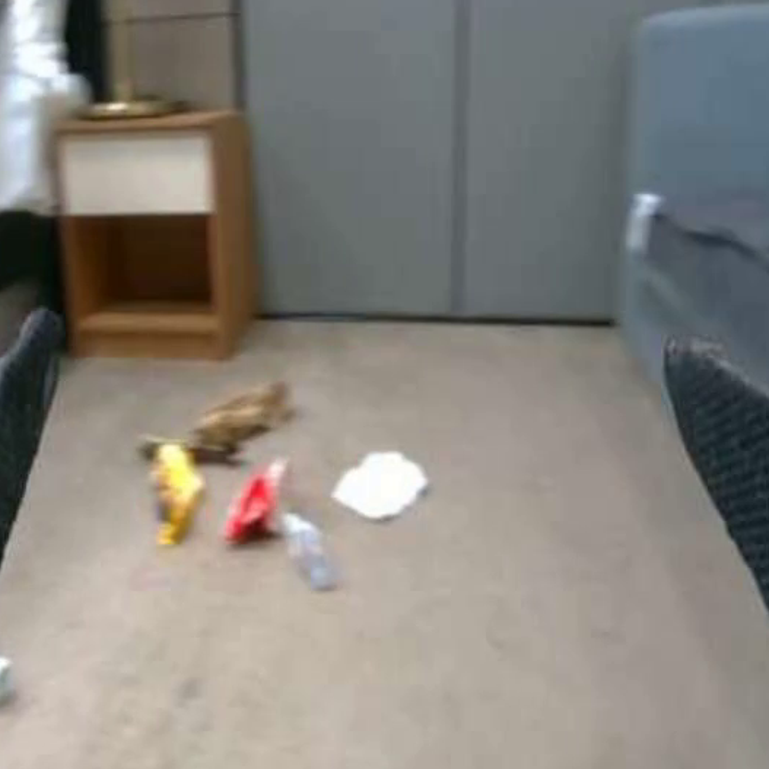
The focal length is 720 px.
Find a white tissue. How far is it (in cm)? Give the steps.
Position in the image: (381, 483)
Endpoints: (354, 512), (408, 458)
Size in pixels = √((408 - 354)² + (512 - 458)²) = 76 px
True size ≈ 12.7 cm
Depth = focal length × true size / size in pixels = 720 × 12.7 / 76 = 120.3 cm
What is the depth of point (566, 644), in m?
0.837
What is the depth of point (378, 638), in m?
0.858
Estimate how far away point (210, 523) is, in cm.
109.1
